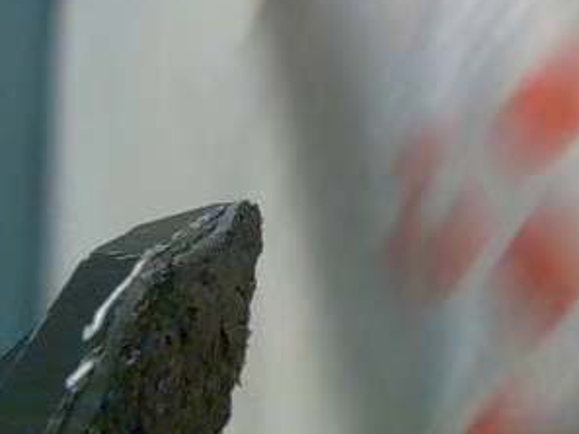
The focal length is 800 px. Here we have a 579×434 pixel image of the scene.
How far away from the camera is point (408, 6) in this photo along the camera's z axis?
281mm

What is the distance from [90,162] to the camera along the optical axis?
1.878 ft

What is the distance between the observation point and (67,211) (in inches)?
21.80

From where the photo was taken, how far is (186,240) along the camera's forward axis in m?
0.090

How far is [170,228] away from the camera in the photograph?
0.093 m

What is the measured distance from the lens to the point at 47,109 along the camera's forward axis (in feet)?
2.002

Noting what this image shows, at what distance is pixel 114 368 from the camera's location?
0.231 feet

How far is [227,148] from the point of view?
0.520 metres

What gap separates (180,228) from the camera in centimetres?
9.3
